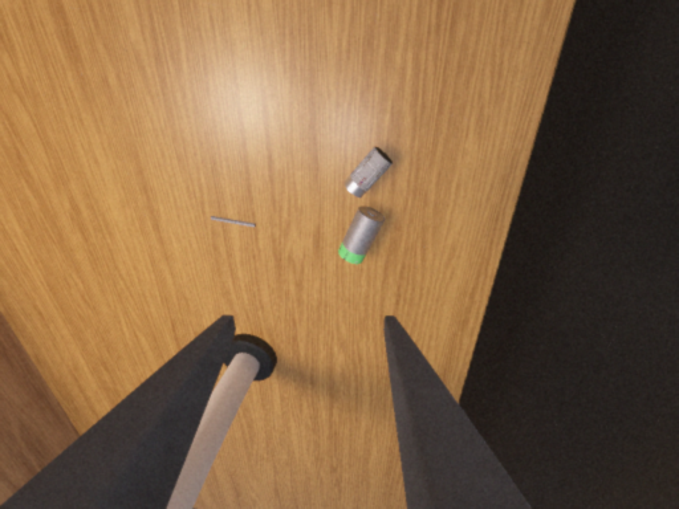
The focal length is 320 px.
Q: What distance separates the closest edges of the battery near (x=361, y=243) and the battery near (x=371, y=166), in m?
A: 0.01
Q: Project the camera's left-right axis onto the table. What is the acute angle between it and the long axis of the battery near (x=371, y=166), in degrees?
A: 51
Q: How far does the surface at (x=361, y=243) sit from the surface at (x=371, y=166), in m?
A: 0.09
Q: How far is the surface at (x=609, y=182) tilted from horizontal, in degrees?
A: 90
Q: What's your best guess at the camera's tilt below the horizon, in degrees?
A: 59
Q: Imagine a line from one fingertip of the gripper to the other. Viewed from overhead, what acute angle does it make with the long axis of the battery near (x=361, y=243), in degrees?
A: 67
